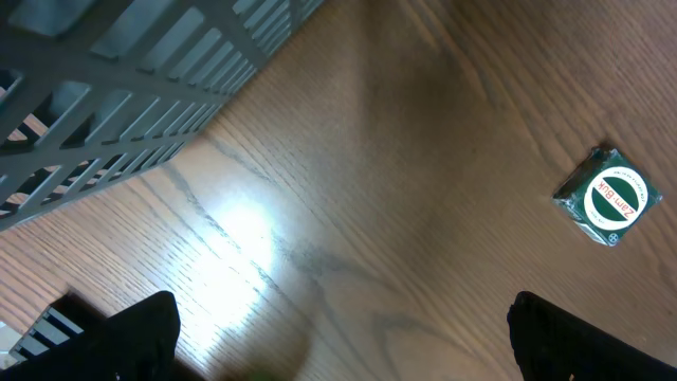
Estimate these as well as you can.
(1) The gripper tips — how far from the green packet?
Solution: 314 mm
